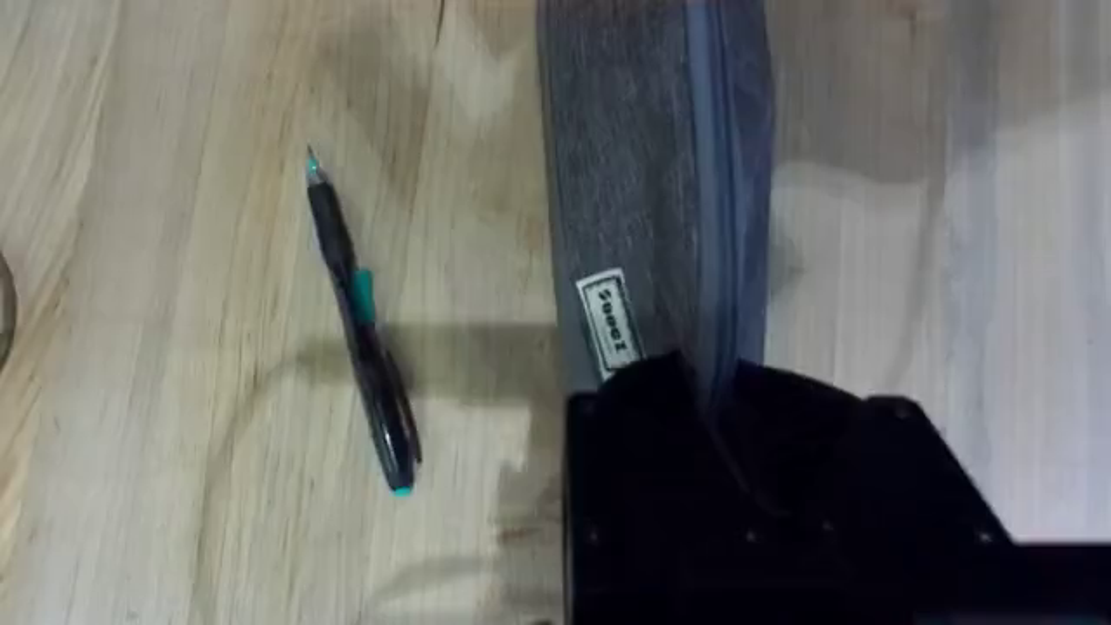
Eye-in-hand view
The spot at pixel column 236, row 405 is 0.0 centimeters above the table.
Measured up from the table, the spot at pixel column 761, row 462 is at 14.4 centimeters.
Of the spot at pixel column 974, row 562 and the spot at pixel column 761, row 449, the spot at pixel column 761, row 449 is lower.
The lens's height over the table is 26.2 centimeters.
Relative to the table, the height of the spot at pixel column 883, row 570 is 17.1 centimeters.
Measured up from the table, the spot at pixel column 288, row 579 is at 0.0 centimeters.
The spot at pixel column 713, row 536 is 16.3 centimeters above the table.
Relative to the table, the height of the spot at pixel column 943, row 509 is 16.1 centimeters.
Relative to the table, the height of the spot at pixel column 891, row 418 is 14.0 centimeters.
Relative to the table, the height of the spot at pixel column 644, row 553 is 16.5 centimeters.
